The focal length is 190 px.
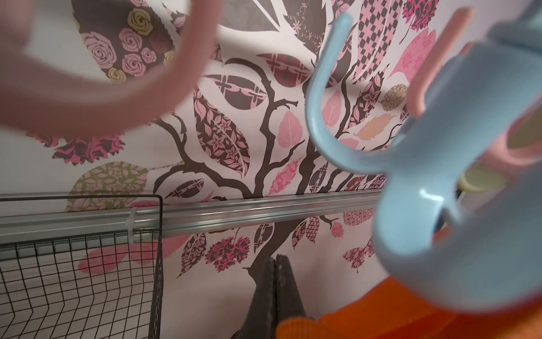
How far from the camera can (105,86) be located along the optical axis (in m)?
0.195

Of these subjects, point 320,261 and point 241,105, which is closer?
point 241,105

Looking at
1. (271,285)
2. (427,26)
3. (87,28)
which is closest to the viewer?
(271,285)

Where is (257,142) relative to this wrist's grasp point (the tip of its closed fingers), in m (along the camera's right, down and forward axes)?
(-0.024, -0.081, 0.203)

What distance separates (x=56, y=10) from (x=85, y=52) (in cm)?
3.0

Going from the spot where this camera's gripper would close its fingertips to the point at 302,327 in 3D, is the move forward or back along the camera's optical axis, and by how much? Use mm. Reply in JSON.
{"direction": "back", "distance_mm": 38}

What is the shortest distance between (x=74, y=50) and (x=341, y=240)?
59.7cm

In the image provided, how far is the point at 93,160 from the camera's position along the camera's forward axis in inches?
8.52

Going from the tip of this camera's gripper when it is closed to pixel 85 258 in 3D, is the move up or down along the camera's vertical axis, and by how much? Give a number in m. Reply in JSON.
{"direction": "down", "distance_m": 0.070}

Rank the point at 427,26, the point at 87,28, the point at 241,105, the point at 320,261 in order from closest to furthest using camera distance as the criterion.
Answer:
the point at 87,28 < the point at 241,105 < the point at 427,26 < the point at 320,261

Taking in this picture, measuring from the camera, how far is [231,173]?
301 mm

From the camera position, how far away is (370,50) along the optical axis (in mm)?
312

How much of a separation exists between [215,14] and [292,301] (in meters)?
0.251

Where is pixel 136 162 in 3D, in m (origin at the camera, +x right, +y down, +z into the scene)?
(-0.170, -0.001, 0.236)

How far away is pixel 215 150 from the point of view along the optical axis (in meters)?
0.274

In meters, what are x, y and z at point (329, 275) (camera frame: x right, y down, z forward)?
(0.170, 0.317, 0.569)

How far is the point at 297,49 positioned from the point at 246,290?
0.462m

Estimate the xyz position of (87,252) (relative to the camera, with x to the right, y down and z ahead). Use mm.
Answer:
(-246, 112, 250)

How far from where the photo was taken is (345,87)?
12.68 inches

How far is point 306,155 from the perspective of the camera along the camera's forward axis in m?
0.352

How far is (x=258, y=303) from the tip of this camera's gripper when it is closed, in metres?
0.031

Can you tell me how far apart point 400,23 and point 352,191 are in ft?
1.016

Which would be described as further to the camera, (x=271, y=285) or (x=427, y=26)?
(x=427, y=26)

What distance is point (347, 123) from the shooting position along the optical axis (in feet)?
1.183

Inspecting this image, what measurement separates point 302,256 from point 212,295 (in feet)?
0.732

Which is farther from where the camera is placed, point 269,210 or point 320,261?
point 320,261

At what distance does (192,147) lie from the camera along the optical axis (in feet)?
0.849
